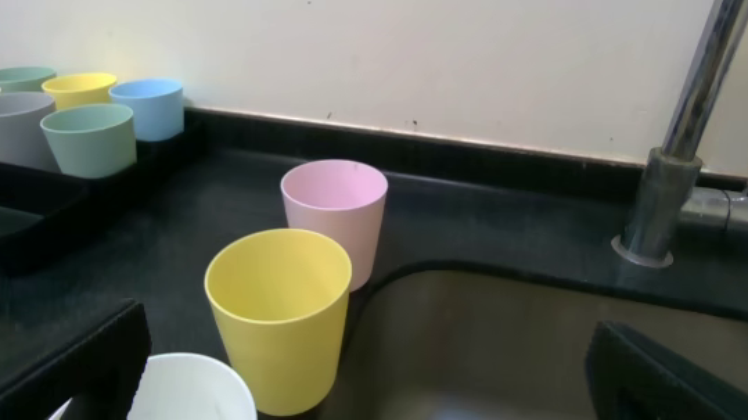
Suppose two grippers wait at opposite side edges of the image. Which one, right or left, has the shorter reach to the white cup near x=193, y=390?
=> Left
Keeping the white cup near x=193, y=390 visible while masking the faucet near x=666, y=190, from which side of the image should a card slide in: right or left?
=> Right
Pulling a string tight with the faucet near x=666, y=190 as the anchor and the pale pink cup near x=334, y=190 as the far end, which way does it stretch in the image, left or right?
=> Left
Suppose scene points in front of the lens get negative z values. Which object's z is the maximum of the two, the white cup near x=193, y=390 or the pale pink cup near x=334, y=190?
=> The white cup
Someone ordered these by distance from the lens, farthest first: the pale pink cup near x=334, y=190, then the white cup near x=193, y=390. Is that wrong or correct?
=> Correct
